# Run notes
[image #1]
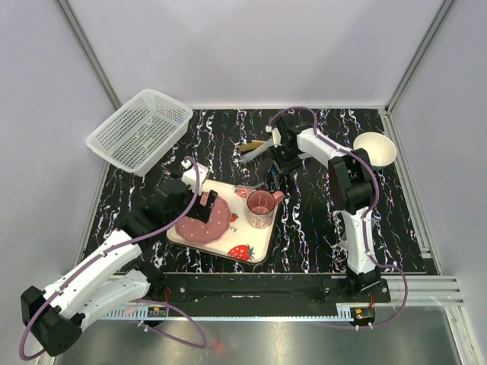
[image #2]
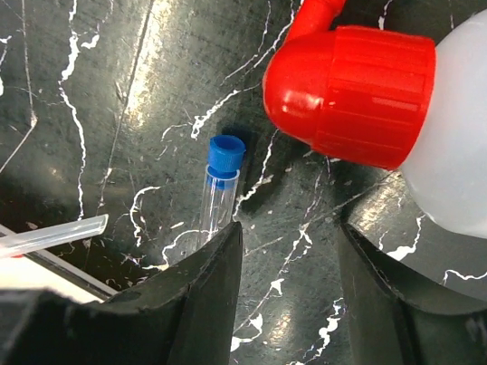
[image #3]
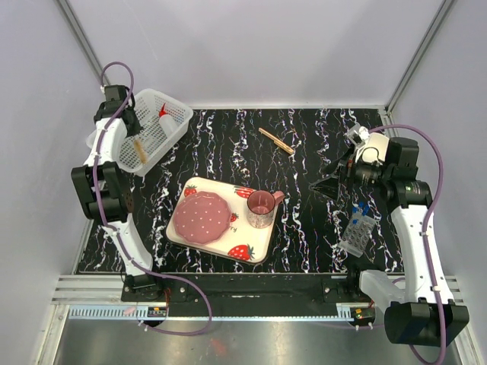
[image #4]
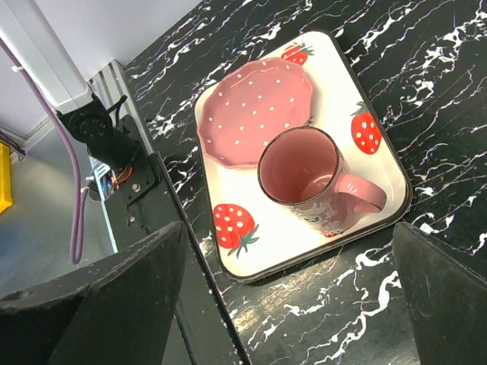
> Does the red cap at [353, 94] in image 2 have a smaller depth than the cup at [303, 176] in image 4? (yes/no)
yes
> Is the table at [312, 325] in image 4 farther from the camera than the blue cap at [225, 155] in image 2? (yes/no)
yes
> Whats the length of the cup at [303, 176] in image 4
137 mm
